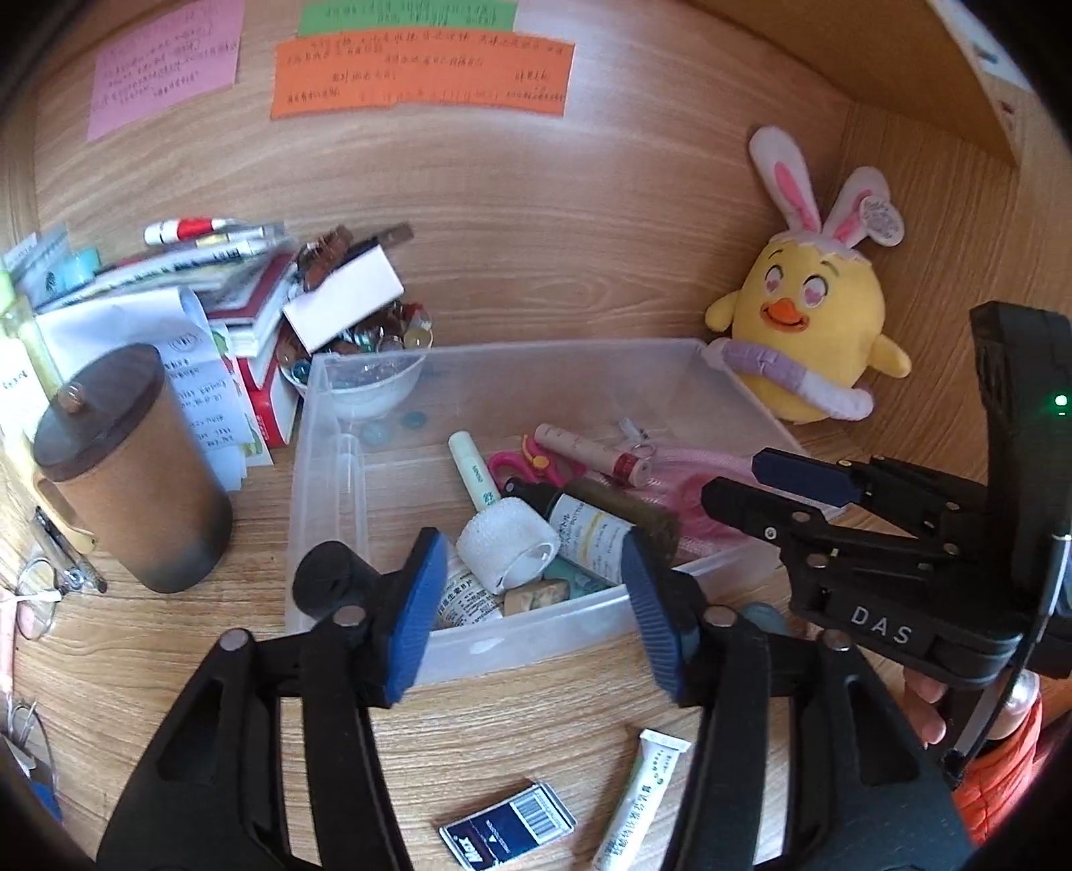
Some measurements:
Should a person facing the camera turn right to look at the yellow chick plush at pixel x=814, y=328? no
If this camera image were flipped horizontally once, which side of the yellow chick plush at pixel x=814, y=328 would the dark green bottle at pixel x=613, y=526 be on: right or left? right
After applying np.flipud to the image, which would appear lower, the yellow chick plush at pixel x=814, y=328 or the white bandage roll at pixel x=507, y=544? the yellow chick plush
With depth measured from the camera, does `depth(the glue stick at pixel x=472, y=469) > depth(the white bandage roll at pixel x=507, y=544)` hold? yes
